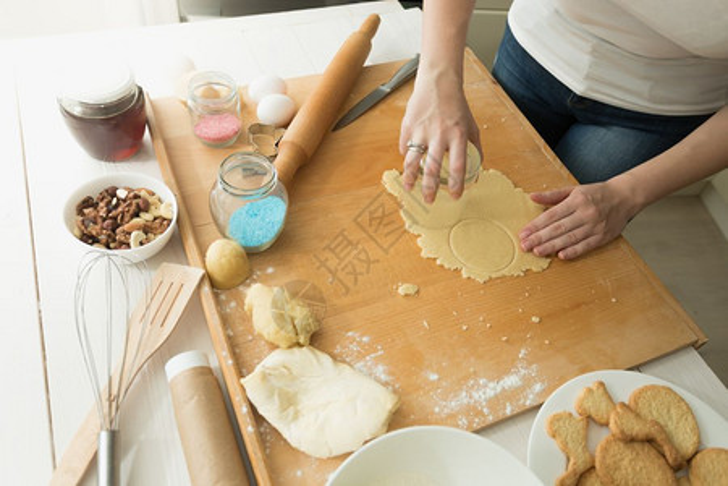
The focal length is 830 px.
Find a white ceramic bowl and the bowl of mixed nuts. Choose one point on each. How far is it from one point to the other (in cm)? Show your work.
White ceramic bowl: at (128, 183), depth ≈ 126.7 cm
Bowl of mixed nuts: at (122, 214), depth ≈ 122.0 cm
Gap across the image ≈ 4.9 cm
Depth gap = 126.7 − 122.0 = 4.7 cm
Distance = √(gap across the image² + depth gap²) = √(4.9² + 4.7²) = 6.8 cm
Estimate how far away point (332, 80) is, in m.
1.460
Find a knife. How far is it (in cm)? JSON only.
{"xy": [379, 93], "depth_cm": 151.1}
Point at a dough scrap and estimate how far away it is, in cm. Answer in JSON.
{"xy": [471, 225], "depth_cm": 136.0}
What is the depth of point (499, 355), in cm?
120.5
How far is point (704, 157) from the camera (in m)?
1.369
